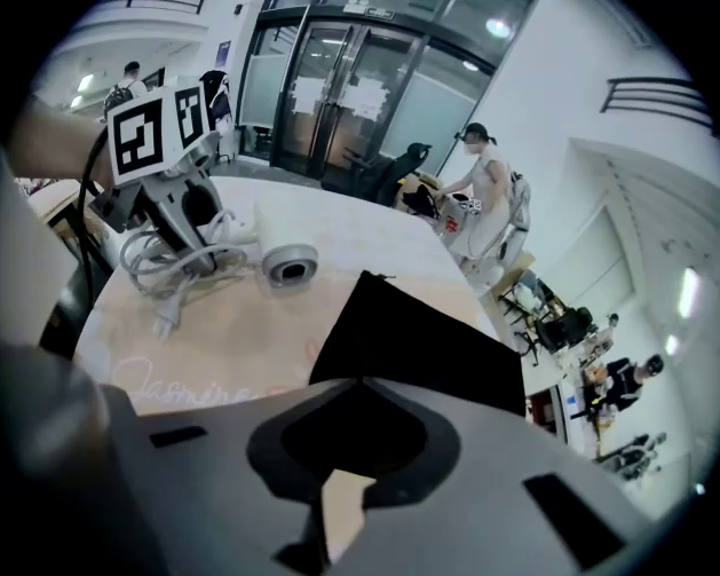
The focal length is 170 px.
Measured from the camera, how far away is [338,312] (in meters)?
0.223

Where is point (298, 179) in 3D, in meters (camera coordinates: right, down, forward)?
(-0.941, -1.657, 2.311)

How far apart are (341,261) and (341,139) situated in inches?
104.88

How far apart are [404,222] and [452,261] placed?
17.8cm

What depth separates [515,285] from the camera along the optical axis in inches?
84.80

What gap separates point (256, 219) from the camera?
0.192 m

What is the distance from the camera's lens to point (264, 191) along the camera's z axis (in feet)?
1.172

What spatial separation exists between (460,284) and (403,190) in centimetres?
177.3

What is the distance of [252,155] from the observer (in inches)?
89.69

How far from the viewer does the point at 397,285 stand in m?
0.297

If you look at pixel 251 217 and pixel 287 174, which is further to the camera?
pixel 287 174

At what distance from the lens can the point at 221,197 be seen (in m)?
0.298

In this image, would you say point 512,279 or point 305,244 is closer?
point 305,244

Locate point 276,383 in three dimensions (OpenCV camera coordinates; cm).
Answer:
(-8.1, 9.2, 14.6)

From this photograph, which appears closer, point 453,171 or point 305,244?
point 305,244

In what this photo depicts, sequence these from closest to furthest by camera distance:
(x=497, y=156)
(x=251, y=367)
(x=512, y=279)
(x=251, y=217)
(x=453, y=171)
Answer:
(x=251, y=367) < (x=251, y=217) < (x=497, y=156) < (x=453, y=171) < (x=512, y=279)

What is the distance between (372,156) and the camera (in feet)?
6.795

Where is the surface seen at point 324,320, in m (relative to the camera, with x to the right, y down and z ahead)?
(-0.044, 0.039, 0.208)

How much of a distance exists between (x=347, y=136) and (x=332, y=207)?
96.41 inches

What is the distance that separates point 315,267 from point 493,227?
5.025 feet

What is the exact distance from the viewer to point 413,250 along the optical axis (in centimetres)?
39.5

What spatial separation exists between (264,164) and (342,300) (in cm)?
338.5

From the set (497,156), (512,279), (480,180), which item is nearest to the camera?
(497,156)
